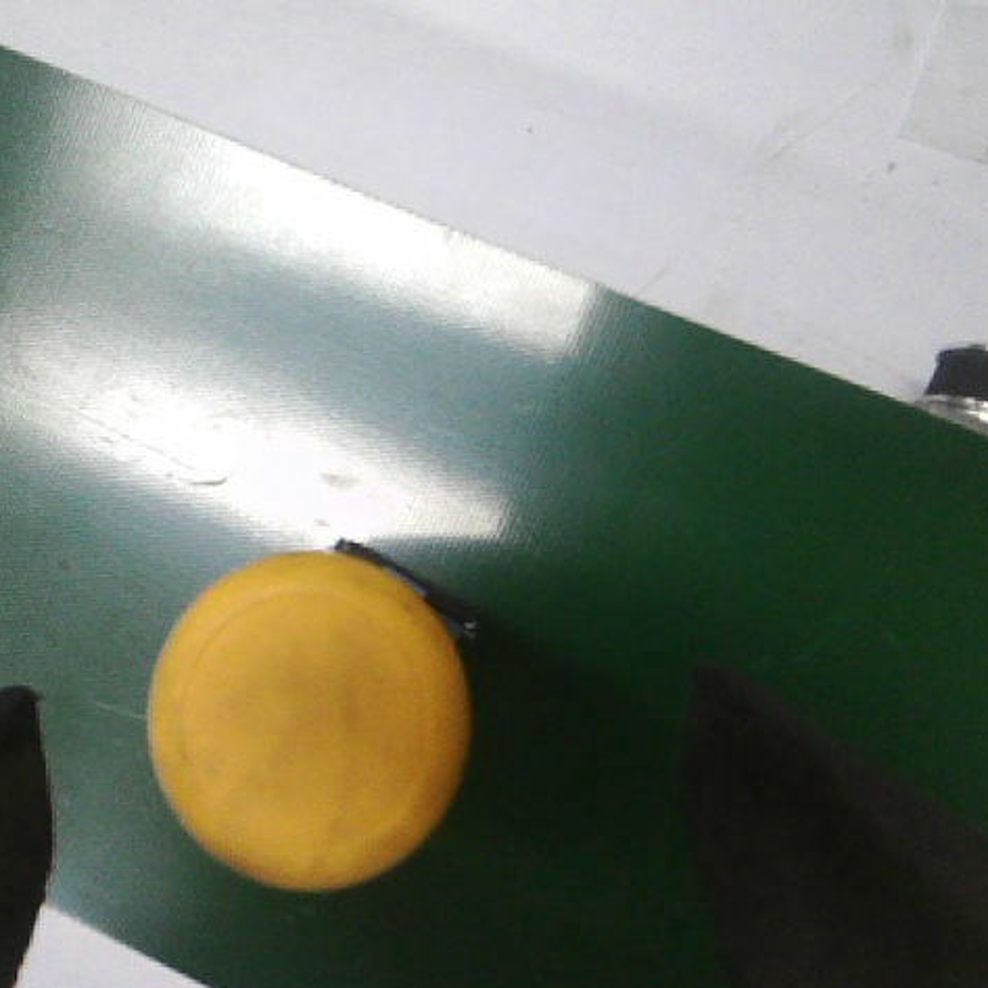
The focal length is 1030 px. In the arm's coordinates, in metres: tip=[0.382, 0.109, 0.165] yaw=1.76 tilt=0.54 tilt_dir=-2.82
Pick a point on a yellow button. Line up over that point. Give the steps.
Yellow button: pixel (310, 704)
Going straight down, the gripper lands at: (384, 757)
Error right in the picture: about -0.009 m
Error up in the picture: about 0.006 m
Picture right, in the arm's axes = (cos(yaw), sin(yaw)) = (cos(1.76), sin(1.76)) = (-0.188, 0.982)
Picture up, in the arm's axes = (-sin(yaw), cos(yaw)) = (-0.982, -0.188)
Move = error right * picture right + error up * picture up = -0.009 * (-0.188, 0.982) + 0.006 * (-0.982, -0.188) = (-0.004, -0.010) m
Goal = tip + move = (0.382, 0.109) + (-0.004, -0.010) = (0.378, 0.099) m
Length of the move = sqrt((-0.004)^2 + (-0.010)^2) = 0.011 m
Lined up before the move (within 0.02 m)? 0.011 < 0.02, so yes
